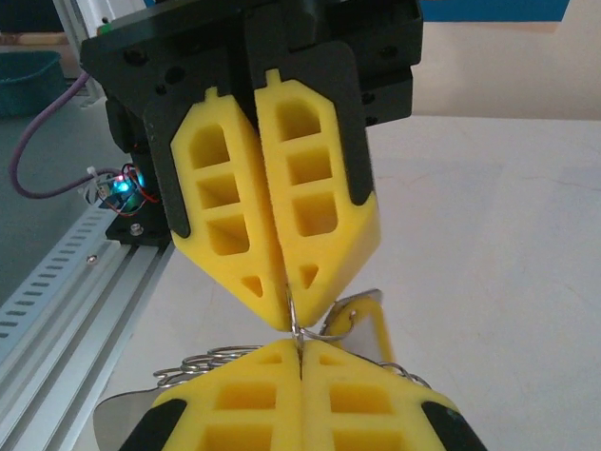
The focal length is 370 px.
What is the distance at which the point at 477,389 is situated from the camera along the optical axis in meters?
0.263

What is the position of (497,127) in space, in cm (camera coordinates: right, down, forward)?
(30.6, -15.1, 57.7)

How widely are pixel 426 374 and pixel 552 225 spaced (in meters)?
0.242

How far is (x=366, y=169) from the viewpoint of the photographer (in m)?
0.091

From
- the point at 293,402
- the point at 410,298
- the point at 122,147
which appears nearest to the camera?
the point at 293,402

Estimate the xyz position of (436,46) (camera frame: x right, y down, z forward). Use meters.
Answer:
(0.220, -0.292, 0.605)

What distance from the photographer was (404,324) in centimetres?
30.5

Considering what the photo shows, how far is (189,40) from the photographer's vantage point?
0.099m

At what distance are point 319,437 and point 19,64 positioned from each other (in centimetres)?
89.1

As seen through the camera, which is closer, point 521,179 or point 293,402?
point 293,402

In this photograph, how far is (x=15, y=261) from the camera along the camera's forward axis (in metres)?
0.370

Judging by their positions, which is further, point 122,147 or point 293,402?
point 122,147

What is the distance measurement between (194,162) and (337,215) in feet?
0.133

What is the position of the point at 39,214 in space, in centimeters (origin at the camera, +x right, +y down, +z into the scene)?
(-30.3, -1.3, 42.8)

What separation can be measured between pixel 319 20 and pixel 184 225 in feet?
0.205

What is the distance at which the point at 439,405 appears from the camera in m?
0.063

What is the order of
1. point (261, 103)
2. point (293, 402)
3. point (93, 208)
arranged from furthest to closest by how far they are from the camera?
point (93, 208), point (261, 103), point (293, 402)

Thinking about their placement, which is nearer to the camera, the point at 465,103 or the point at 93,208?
the point at 93,208

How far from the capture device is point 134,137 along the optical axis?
1.210 feet

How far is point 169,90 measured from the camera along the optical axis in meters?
0.102

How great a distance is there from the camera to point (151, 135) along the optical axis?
0.100 meters

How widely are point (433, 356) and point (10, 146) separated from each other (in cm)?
64.5

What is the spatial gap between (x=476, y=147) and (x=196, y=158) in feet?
1.710
